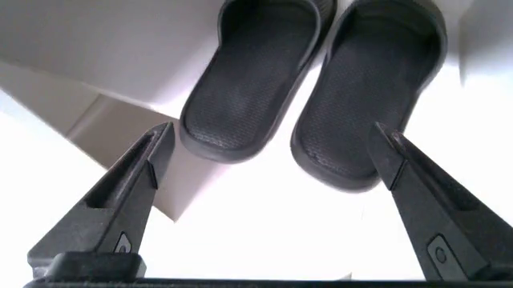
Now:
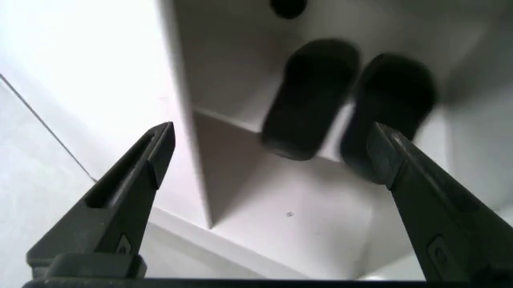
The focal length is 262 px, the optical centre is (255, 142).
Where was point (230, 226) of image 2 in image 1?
[191, 226]
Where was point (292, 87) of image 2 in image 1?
[229, 52]
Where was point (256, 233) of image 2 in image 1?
[221, 233]
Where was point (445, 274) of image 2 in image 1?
on the gripper
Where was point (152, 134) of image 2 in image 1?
on the gripper
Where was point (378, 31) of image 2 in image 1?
out of view
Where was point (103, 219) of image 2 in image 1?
on the gripper
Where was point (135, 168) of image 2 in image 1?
on the gripper
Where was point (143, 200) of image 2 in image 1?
on the gripper
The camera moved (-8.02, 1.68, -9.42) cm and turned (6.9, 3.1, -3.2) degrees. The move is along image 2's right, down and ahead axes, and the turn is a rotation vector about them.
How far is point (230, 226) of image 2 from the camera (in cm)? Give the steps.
Same point in image 1: (191, 226)
Lens distortion: small
Without the rotation = (191, 226) rotated by (-6.9, -3.1, 3.2) degrees = (166, 260)
Shift in x = 166 - 230 = -64 px
Pixels from centre = 166 - 255 = -89 px
Depth = (focal length * move right - pixels from centre * move ahead) / shift = (262 * (-8.02) - (-89) * (-9.42)) / (-64) = (-2101.24 - 838.38) / (-64) = -2939.62 / (-64) = 45.9 cm
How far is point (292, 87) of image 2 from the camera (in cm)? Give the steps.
Same point in image 1: (229, 52)
Lens distortion: small
Without the rotation = (229, 52) rotated by (-6.9, -3.1, 3.2) degrees = (220, 84)
Shift in x = 220 - 292 = -72 px
Pixels from centre = 220 - 255 = -35 px
Depth = (focal length * move right - pixels from centre * move ahead) / shift = (262 * (-8.02) - (-35) * (-9.42)) / (-72) = (-2101.24 - 329.7) / (-72) = -2430.94 / (-72) = 33.8 cm
